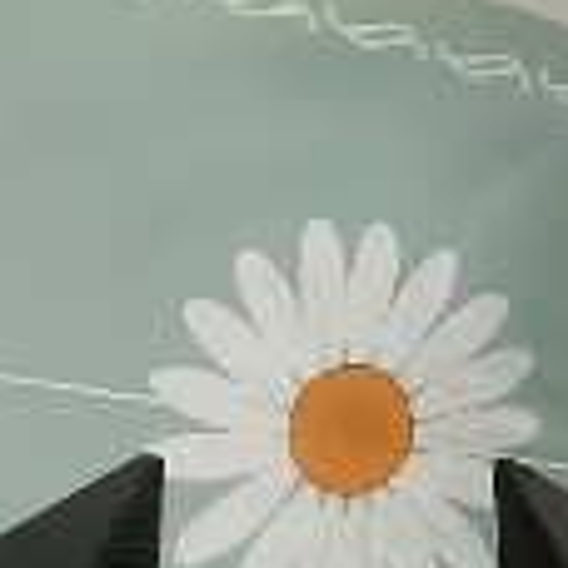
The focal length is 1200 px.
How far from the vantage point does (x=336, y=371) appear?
0.34 metres

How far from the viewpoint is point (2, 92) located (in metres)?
0.31

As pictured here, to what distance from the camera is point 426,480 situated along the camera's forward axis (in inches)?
13.61

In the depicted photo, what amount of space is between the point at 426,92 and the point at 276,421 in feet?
0.34

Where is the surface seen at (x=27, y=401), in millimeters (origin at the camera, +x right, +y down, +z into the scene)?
(-66, 30, 314)

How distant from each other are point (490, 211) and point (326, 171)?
0.171 ft

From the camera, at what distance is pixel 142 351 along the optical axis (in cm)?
32.3

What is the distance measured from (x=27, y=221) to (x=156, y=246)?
0.03 meters

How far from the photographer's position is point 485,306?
13.87 inches

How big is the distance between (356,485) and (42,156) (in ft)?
0.41

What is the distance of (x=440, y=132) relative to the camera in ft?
1.14

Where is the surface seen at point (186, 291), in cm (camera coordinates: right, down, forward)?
(-2.6, 0.2, 32.7)

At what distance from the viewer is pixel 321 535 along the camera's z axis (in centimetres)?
33.6

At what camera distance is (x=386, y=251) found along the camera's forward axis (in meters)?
0.34

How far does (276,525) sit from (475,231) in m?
0.10

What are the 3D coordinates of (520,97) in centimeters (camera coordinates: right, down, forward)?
(7.1, -5.6, 35.6)

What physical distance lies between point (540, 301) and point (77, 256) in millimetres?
138

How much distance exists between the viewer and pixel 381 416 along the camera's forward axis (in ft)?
1.12
